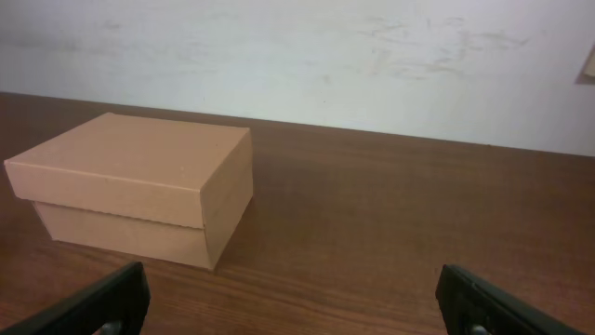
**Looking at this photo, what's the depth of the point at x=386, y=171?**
around 483mm

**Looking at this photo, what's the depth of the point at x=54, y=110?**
around 672mm

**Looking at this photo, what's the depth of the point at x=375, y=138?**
around 590mm

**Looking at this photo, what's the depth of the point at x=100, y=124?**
around 362mm

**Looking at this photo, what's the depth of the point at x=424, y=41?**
around 517mm

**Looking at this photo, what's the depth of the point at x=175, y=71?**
around 644mm

